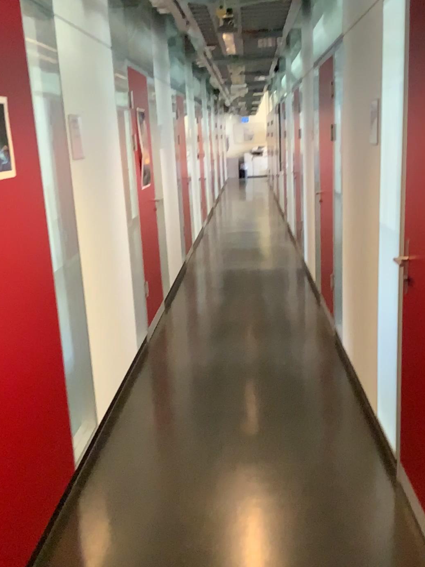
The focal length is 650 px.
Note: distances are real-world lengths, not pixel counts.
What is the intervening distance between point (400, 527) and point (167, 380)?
2131mm

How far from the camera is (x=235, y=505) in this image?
110 inches

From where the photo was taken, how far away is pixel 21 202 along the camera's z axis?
248 centimetres

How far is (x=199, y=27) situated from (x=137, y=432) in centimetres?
252

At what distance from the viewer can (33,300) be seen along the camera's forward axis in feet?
8.65

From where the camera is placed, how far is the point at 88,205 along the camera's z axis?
3.64 m

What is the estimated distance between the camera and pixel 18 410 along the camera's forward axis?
2.39m

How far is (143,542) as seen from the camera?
2.58 m

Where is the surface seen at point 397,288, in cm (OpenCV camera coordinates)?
(80, 2, 279)

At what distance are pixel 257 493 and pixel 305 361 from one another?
1.78 metres

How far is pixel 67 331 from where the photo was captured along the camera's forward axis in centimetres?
309

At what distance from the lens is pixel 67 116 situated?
3363 millimetres

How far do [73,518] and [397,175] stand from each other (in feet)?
6.77

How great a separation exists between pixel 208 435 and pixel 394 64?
2.06 m

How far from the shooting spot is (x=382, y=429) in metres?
3.27

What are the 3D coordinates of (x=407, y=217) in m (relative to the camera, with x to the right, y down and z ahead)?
(0.76, -0.26, 2.52)

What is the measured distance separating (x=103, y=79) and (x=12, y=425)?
2.40 metres

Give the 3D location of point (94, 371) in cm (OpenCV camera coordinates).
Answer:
(-65, 48, 357)
